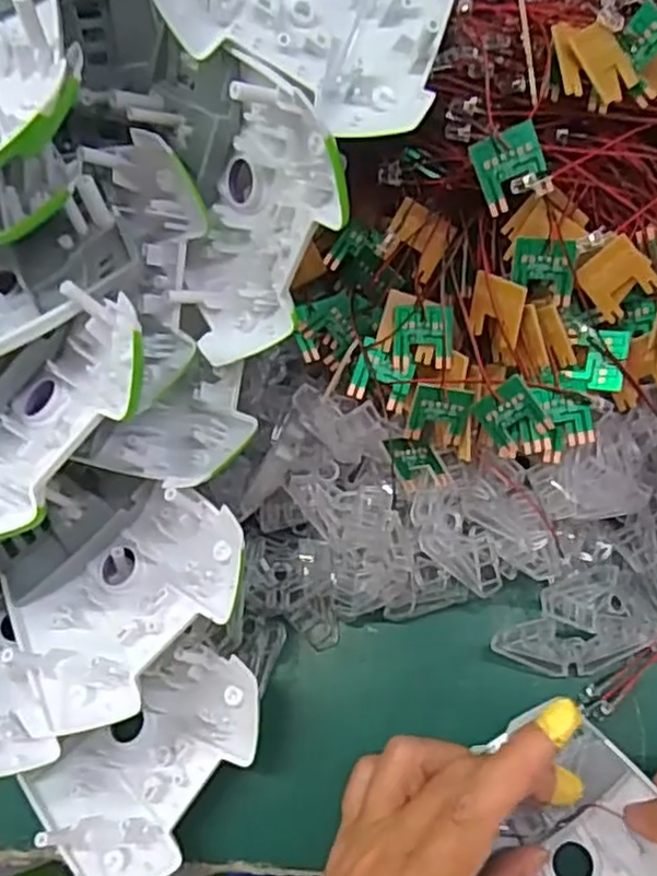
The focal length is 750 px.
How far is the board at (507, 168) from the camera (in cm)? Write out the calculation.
Opposite edges: (479, 140), (507, 211)
Actual size: about 2.7 cm
Apparent size = sqrt((507 - 479)^2 + (211 - 140)^2) = 76 px
Distance = focal length * actual size / apparent size = 750 * 2.7 / 76 = 26.6 cm
